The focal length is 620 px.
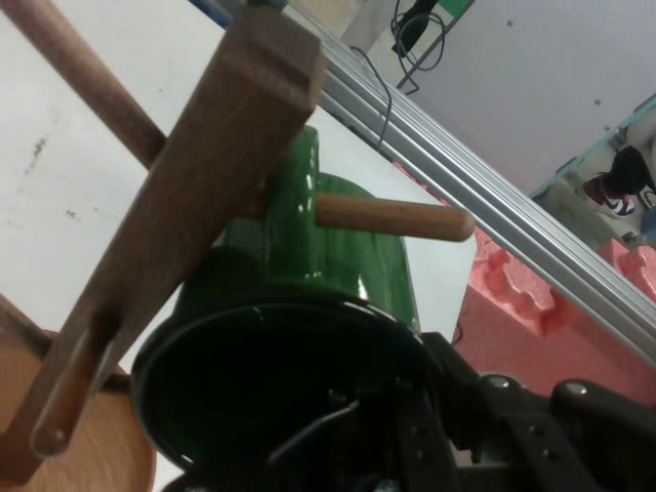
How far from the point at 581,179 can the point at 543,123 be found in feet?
4.519

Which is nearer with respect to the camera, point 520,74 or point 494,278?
point 520,74

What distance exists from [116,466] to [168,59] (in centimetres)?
37.9

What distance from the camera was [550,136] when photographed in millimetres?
1031

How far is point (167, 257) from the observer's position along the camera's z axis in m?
0.172

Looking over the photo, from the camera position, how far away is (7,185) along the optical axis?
0.436 metres

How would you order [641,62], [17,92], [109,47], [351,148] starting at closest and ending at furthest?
1. [17,92]
2. [109,47]
3. [351,148]
4. [641,62]

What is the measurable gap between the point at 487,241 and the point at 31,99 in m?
0.835

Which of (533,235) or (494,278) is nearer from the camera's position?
(533,235)

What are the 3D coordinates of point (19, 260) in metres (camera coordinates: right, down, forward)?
(-0.203, 0.010, 0.412)

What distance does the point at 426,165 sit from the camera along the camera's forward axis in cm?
90.6

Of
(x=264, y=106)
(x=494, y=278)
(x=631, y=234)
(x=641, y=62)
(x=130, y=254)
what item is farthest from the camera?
(x=631, y=234)

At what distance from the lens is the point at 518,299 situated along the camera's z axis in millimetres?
1103

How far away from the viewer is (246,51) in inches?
4.80

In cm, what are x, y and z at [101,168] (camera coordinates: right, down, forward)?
(-17.6, -6.0, 48.6)

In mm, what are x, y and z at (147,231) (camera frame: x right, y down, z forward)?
(-48, -4, 165)

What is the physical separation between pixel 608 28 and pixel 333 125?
488mm

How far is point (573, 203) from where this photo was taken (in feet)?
6.544

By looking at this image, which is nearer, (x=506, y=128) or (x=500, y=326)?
(x=506, y=128)

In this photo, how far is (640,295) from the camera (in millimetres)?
990

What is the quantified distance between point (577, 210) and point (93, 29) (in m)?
1.742

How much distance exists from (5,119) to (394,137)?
545mm

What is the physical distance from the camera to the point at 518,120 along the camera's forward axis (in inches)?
40.46
